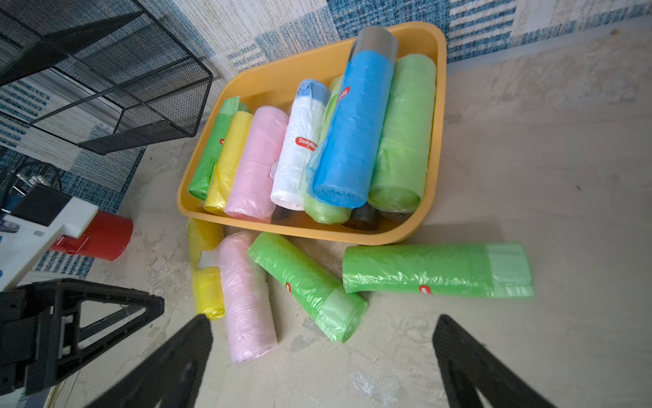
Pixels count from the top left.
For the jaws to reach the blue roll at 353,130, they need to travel 24 mm right, 54 mm up and 124 mm forward.
